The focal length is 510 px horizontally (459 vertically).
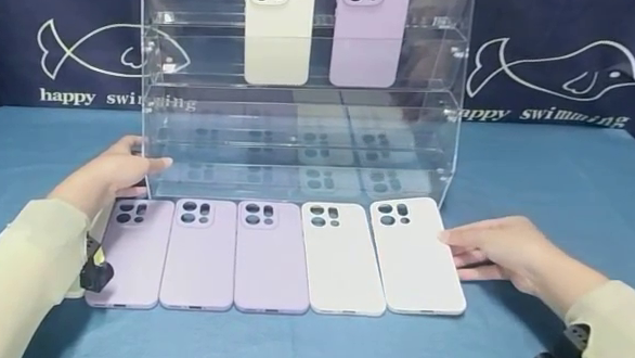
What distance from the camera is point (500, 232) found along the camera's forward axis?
55.5 cm

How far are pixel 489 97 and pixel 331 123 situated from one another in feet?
0.778

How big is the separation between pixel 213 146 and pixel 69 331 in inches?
12.44

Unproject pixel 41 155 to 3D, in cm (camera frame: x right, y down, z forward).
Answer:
(-41.0, -3.4, 70.7)

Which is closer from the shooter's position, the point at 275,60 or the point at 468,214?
the point at 275,60

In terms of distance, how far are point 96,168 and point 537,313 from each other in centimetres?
46.7

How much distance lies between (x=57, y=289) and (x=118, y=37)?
43.0cm

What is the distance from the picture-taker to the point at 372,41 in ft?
1.889

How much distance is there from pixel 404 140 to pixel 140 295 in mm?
410

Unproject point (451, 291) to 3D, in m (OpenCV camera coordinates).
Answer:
(0.127, 0.119, 0.560)

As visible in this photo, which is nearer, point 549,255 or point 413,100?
point 549,255

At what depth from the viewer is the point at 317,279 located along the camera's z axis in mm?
563

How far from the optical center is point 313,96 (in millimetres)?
817

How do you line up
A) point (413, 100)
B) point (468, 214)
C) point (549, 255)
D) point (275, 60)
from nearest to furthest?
point (549, 255) < point (275, 60) < point (468, 214) < point (413, 100)

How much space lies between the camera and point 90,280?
474 millimetres

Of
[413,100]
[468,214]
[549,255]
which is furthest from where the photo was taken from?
[413,100]

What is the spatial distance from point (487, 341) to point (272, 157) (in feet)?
1.068

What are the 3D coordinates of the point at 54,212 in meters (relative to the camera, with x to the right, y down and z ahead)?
(-0.231, 0.035, 0.424)

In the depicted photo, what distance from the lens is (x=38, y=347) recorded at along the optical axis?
0.472 meters

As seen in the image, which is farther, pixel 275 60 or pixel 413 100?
pixel 413 100

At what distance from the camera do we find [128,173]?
0.511 metres

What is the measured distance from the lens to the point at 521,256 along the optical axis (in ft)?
1.715

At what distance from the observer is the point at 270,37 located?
0.556 metres
